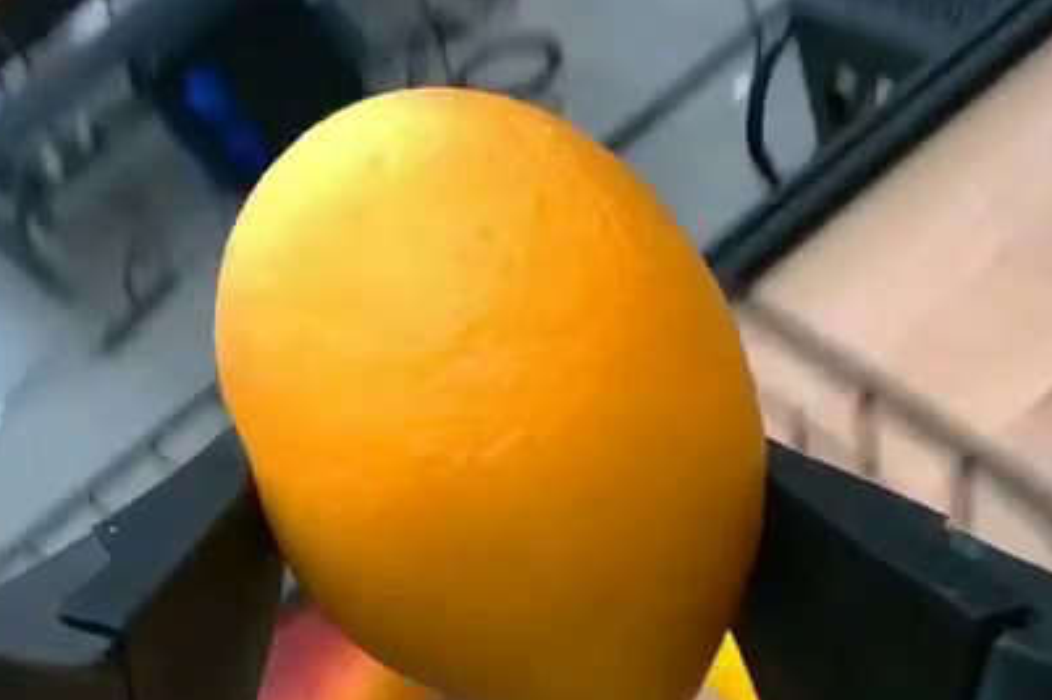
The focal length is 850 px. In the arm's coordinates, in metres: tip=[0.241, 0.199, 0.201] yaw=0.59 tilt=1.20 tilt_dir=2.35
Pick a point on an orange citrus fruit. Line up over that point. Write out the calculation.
Orange citrus fruit: at (489, 415)
Spot straight below the gripper: (488, 477)
Error right in the picture: about 0.011 m
Error up in the picture: about -0.018 m, ignoring height (the point only appears above the landing spot because of the viewpoint)
Picture right, in the arm's axes = (cos(yaw), sin(yaw)) = (cos(0.59), sin(0.59)) = (0.831, 0.556)
Picture up, in the arm's axes = (-sin(yaw), cos(yaw)) = (-0.556, 0.831)
Move = error right * picture right + error up * picture up = 0.011 * (0.831, 0.556) + (-0.018) * (-0.556, 0.831) = (0.019, -0.009) m
Target = tip + move = (0.241, 0.199) + (0.019, -0.009) = (0.260, 0.190) m
Distance to move = sqrt(0.019^2 + (-0.009)^2) = 0.021 m
Lined up before the move (within 0.02 m)? 0.021 >= 0.02, so no
